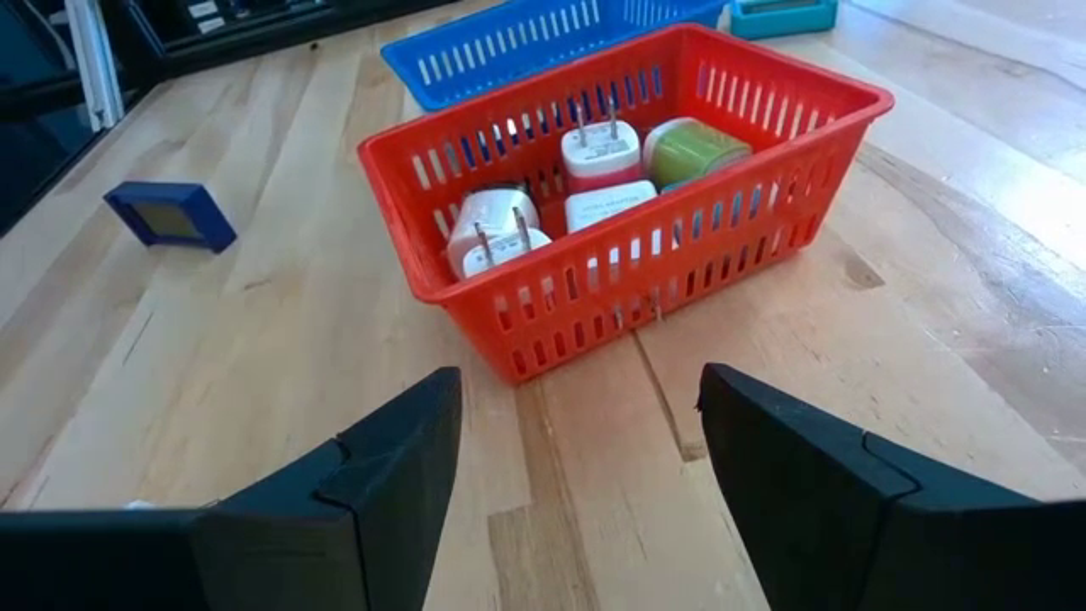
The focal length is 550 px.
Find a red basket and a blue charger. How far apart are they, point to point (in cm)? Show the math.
Red basket: at (537, 311), depth ≈ 16.1 cm
Blue charger: at (167, 211), depth ≈ 28.5 cm
Difference in the image plane ≈ 20.1 cm
Depth difference = 28.5 - 16.1 = 12.4 cm
Straight-line distance = √(difference in the image plane² + depth difference²) = √(20.1² + 12.4²) = 23.6 cm
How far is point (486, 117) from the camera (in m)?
0.228
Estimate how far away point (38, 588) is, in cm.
3.6
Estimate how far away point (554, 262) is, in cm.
14.8
